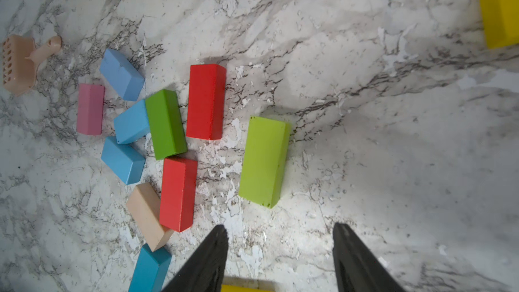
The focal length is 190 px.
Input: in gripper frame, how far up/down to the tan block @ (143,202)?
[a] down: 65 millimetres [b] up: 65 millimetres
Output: a
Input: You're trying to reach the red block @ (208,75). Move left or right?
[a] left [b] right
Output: a
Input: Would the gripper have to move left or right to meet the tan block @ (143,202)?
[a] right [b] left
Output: b
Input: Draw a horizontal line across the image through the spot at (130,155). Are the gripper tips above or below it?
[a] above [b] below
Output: b
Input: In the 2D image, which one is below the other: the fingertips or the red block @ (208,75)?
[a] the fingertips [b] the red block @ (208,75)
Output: a
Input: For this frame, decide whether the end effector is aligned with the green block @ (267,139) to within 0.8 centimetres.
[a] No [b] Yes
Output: a
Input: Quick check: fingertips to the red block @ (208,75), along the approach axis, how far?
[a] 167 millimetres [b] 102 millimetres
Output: b
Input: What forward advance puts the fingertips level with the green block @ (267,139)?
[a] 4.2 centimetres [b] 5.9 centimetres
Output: b
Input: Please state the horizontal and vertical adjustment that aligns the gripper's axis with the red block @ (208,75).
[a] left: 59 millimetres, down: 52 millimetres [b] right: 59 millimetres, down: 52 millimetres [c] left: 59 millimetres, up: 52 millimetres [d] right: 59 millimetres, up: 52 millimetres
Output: c
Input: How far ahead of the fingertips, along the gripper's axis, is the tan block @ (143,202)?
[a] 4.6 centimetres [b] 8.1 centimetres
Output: b
